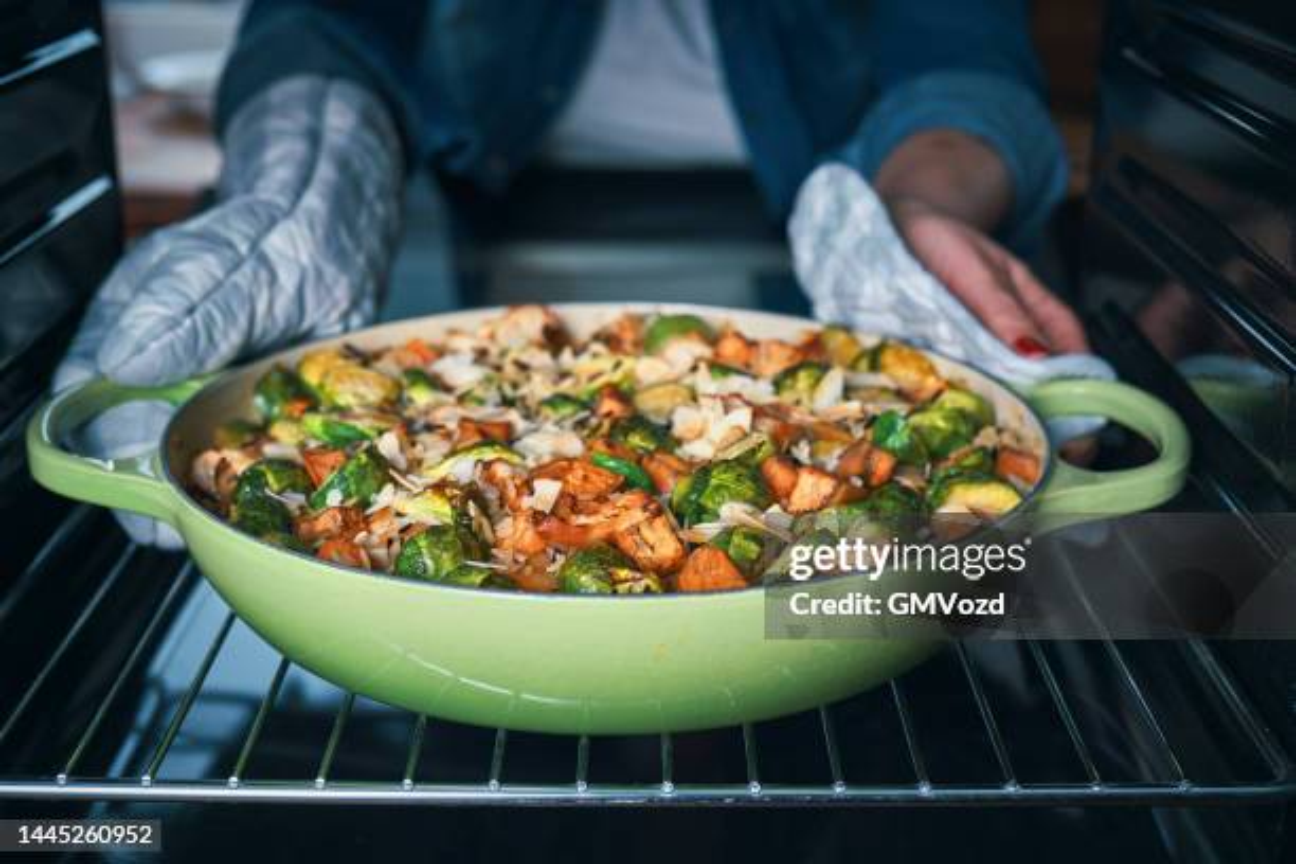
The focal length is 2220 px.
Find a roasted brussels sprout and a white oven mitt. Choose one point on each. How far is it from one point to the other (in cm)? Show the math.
Roasted brussels sprout: at (718, 490), depth ~ 72.0 cm
White oven mitt: at (250, 259), depth ~ 85.4 cm
Difference across the image ~ 19.5 cm
Depth difference = 85.4 - 72.0 = 13.4 cm
Straight-line distance = sqrt(difference across the image**2 + depth difference**2) = sqrt(19.5**2 + 13.4**2) = 23.7 cm
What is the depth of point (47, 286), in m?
0.804
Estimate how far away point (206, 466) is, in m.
0.778
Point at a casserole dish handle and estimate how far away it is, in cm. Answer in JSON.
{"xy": [102, 473], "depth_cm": 71.5}
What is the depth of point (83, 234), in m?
0.841
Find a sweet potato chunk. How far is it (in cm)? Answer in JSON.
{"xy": [581, 477], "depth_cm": 72.8}
